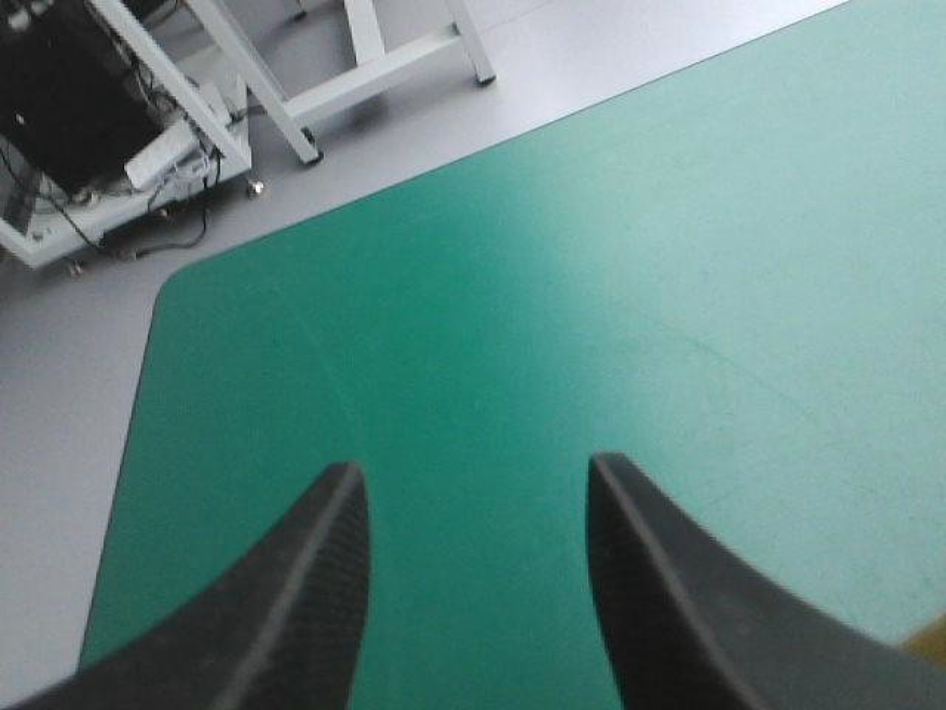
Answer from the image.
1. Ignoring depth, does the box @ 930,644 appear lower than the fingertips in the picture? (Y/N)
Y
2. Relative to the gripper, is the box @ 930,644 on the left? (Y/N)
N
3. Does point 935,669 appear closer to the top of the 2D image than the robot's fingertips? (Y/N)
N
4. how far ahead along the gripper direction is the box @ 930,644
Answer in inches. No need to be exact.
about 5 inches
